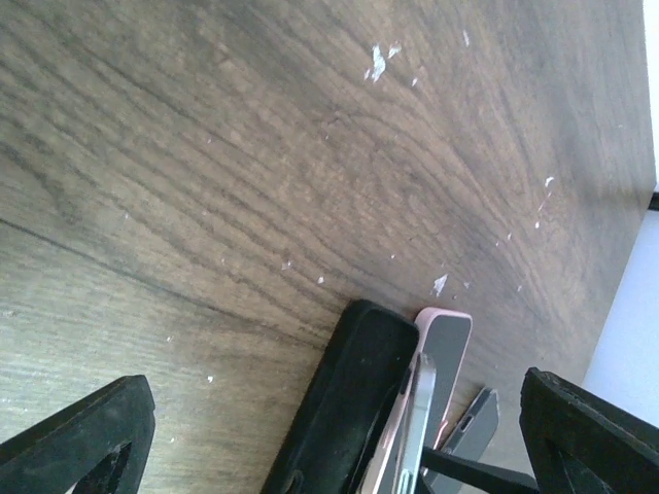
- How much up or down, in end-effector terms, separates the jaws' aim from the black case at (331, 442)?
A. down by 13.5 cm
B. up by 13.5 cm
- A
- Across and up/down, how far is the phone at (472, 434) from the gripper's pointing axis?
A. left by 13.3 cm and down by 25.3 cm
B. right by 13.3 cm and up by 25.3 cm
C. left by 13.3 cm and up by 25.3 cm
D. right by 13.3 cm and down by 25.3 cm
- D
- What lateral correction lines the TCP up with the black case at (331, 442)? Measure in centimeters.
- left by 0.2 cm
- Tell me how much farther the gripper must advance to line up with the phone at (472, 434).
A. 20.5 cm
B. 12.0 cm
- A
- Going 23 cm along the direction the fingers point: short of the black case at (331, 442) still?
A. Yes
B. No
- B
